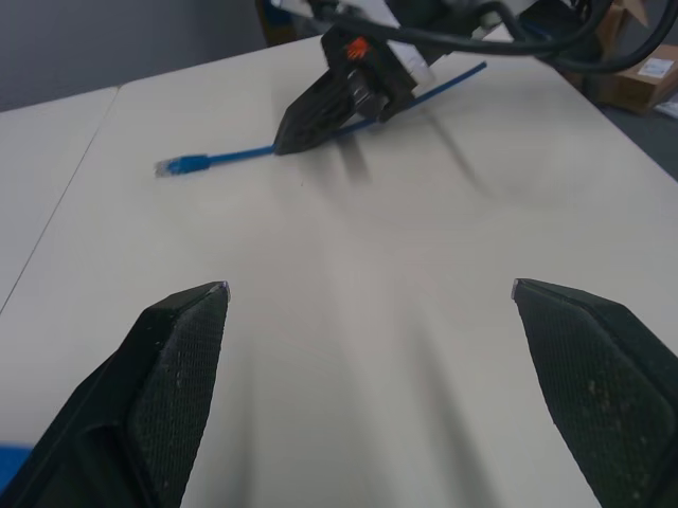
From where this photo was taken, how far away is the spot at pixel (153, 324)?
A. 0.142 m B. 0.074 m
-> B
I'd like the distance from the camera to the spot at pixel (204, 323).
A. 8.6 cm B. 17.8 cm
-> A
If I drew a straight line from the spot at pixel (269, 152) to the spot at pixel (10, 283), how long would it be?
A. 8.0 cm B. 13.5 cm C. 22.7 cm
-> C
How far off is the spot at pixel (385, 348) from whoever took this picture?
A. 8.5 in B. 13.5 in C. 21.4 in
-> A
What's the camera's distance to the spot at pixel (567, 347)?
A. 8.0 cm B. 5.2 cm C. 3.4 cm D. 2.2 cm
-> A
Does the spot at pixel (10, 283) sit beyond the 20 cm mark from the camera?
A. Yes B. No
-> A
